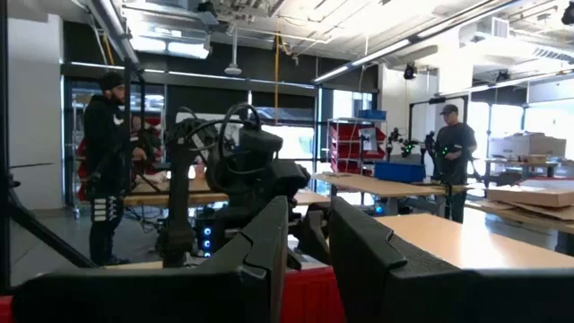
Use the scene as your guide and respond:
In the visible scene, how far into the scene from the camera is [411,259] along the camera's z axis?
0.06 m

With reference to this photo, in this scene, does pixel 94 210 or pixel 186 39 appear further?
pixel 186 39

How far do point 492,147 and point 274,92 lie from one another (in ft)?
12.87

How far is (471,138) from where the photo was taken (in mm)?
3010

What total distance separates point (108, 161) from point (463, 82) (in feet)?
17.12

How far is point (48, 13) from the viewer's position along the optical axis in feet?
13.86

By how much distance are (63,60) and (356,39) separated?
14.991 feet

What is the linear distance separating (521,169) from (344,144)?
2.94 meters

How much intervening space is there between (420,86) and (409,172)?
274.4 centimetres

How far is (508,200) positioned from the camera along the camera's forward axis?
59.89 inches

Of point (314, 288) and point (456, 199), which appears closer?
point (314, 288)

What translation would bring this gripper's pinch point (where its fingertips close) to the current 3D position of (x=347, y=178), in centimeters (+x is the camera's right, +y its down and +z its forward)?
(77.3, 23.2, 355.7)

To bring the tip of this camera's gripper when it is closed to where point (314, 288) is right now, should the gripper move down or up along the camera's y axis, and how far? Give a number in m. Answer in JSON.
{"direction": "down", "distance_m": 0.154}

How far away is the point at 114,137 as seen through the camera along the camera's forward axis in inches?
84.72

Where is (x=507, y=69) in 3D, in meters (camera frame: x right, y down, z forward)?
(3.926, -1.563, 5.090)

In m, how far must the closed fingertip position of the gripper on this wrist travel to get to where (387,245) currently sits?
0.04

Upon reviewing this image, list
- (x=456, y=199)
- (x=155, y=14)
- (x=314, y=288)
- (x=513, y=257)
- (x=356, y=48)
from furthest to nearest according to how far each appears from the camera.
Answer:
1. (x=356, y=48)
2. (x=155, y=14)
3. (x=456, y=199)
4. (x=513, y=257)
5. (x=314, y=288)

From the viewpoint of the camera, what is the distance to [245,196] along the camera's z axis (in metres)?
0.44

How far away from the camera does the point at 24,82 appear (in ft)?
12.77

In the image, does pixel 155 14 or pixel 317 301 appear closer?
pixel 317 301

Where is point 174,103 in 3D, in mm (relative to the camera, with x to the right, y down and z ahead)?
(-1784, -877, 4684)

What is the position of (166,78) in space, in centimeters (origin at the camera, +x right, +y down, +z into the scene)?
(-189.8, -127.1, 463.6)

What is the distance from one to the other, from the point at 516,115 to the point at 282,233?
656.0cm

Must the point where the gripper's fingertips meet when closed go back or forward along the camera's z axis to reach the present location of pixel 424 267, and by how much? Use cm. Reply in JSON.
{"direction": "back", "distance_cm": 5.1}

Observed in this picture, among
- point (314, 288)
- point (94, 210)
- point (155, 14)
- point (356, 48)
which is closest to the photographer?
point (314, 288)

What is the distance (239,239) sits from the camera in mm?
71

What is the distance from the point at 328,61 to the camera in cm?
540.4
